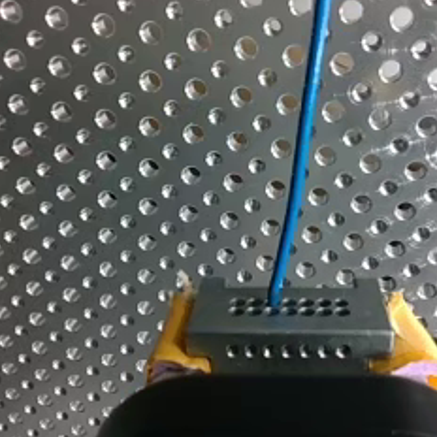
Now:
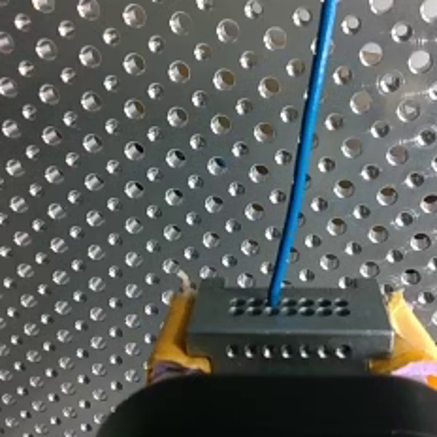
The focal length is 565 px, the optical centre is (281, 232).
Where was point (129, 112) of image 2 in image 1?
[100, 121]
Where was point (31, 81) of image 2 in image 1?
[0, 92]
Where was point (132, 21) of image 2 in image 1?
[102, 31]
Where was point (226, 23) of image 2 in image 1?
[197, 33]
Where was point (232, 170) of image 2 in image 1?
[206, 179]
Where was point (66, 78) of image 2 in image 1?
[36, 88]
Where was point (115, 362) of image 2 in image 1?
[92, 373]
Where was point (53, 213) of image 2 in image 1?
[26, 224]
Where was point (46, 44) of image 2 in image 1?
[14, 54]
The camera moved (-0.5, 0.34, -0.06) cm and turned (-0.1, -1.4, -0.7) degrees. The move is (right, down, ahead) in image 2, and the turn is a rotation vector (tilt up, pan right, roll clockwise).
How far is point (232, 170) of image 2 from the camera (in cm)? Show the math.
Match in image 1: (206, 179)
Lens distortion: small
With the camera's turn undone = (206, 179) rotated by (0.1, 1.4, 0.7) degrees = (221, 177)
Parallax in x = 221 - 232 = -11 px
Pixels from centre = 221 - 281 = -60 px
Depth = (focal length * move right - pixels from centre * move ahead) / parallax = (565 * (-0.5) - (-60) * (-0.06)) / (-11) = (-282.5 - 3.6) / (-11) = -286.1 / (-11) = 26.0 cm
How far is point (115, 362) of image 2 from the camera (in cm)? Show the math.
Match in image 1: (92, 373)
Lens distortion: small
With the camera's turn undone = (92, 373) rotated by (0.1, 1.4, 0.7) degrees = (106, 369)
Parallax in x = 106 - 115 = -9 px, too small to triangulate
Depth ~ 33.3 cm
